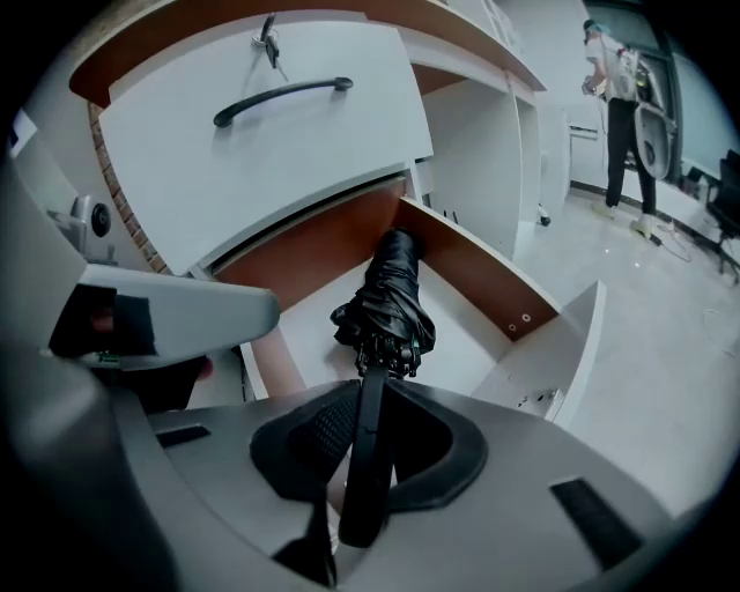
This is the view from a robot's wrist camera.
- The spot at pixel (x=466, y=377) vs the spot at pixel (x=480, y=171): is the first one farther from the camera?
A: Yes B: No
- B
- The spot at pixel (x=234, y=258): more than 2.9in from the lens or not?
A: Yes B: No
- A
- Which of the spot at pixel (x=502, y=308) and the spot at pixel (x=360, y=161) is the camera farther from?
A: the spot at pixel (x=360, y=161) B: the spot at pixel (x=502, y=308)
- B
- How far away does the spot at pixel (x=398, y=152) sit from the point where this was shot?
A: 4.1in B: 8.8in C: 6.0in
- C
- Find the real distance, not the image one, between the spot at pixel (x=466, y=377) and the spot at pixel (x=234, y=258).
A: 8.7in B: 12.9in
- B
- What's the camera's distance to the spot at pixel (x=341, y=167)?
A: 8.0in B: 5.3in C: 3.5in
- B
